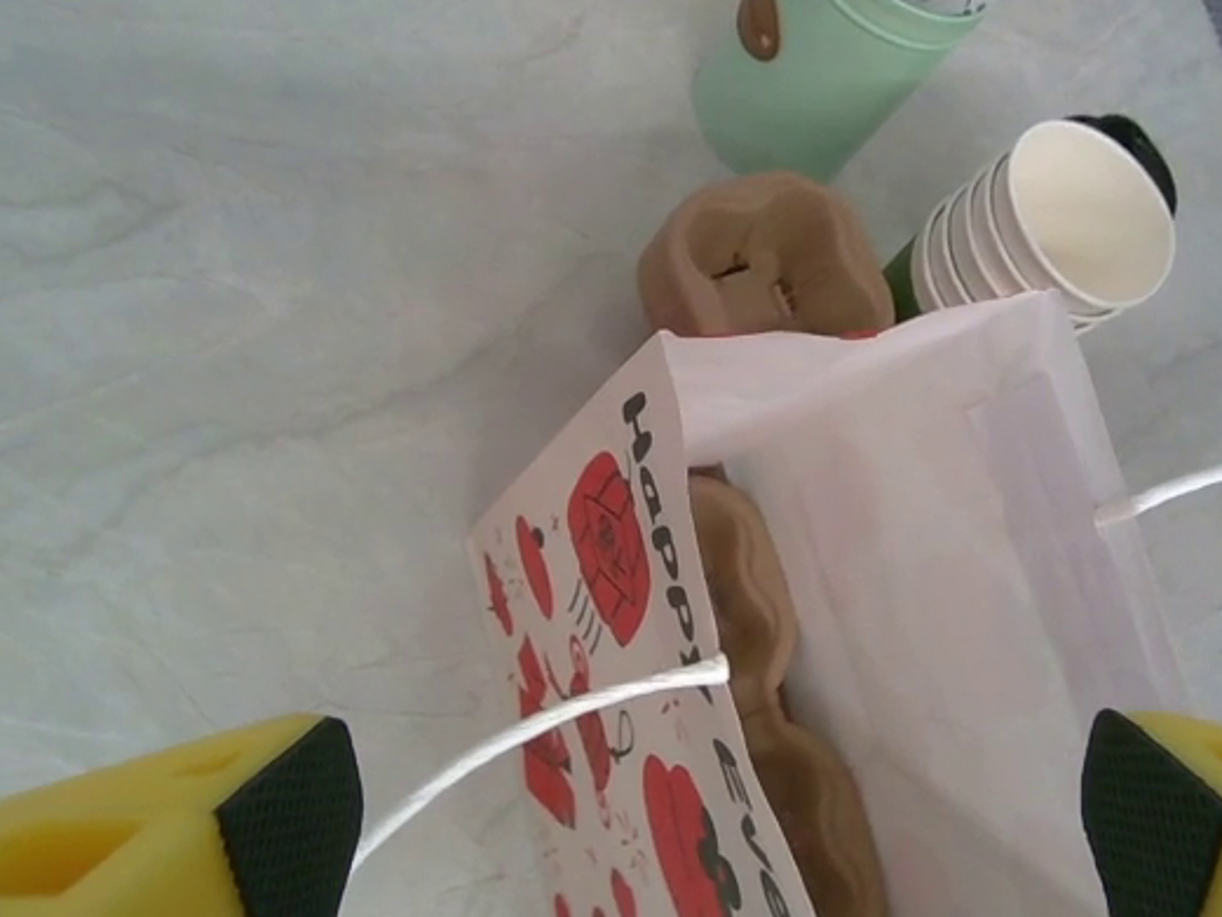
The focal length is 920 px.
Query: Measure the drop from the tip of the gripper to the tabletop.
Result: 33.8 cm
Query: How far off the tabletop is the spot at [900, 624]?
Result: 14.3 cm
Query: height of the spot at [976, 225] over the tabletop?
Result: 14.8 cm
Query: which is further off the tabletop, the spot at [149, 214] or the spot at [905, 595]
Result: the spot at [905, 595]
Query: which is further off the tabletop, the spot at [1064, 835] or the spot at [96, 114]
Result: the spot at [1064, 835]
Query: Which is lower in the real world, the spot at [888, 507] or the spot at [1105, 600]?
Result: the spot at [888, 507]
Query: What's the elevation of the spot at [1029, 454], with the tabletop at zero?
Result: 23.3 cm
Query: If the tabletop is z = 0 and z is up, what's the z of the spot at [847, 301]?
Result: 7.8 cm
